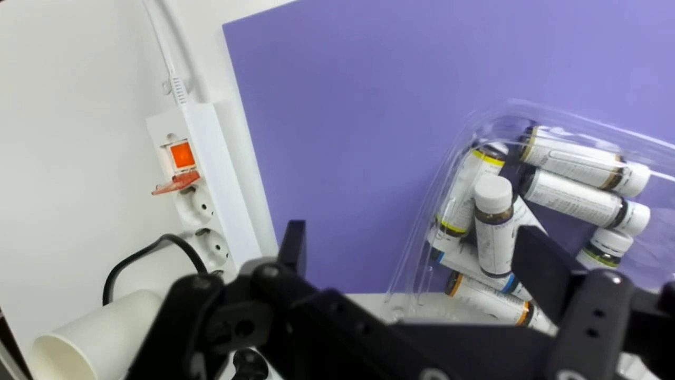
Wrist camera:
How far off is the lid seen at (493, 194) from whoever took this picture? 9.0 inches
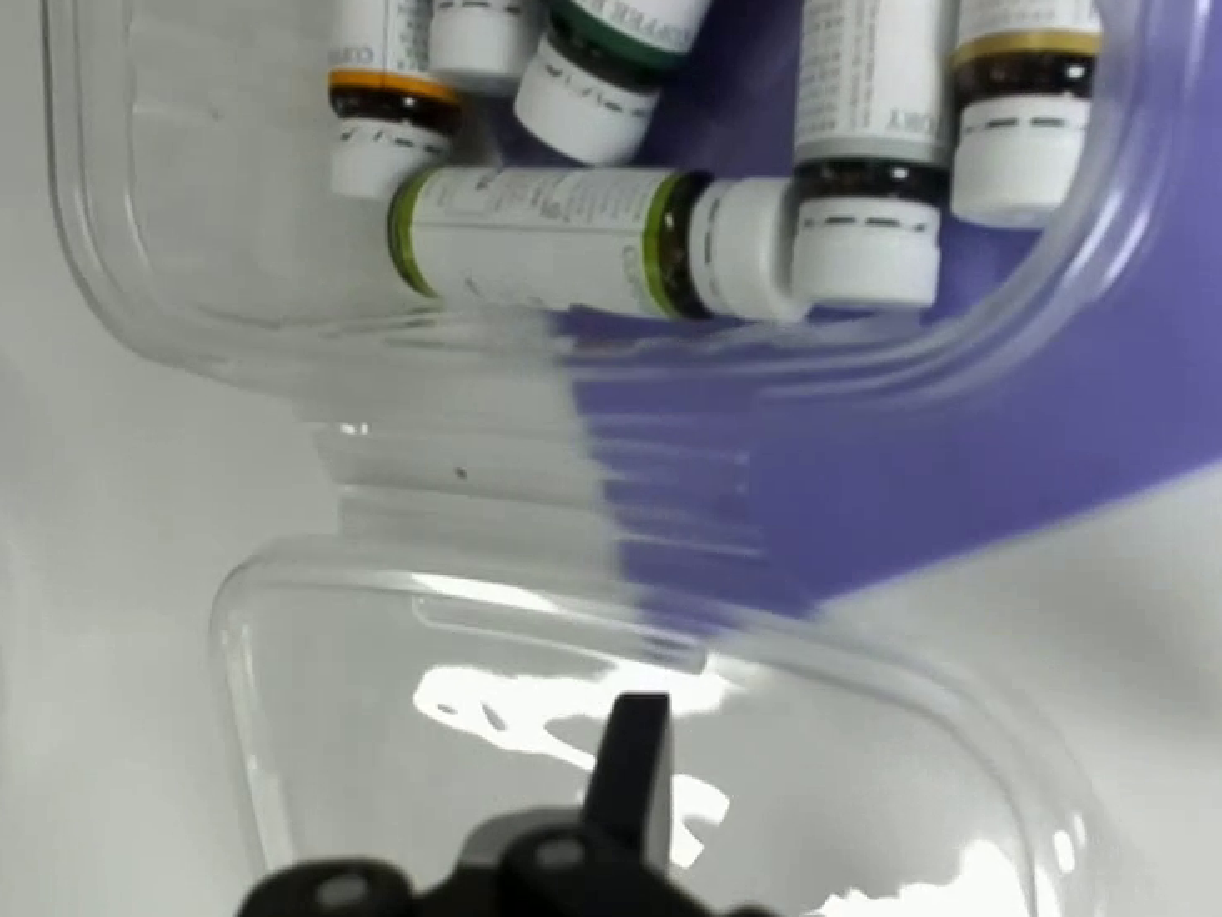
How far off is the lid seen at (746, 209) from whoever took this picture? 7.3 inches
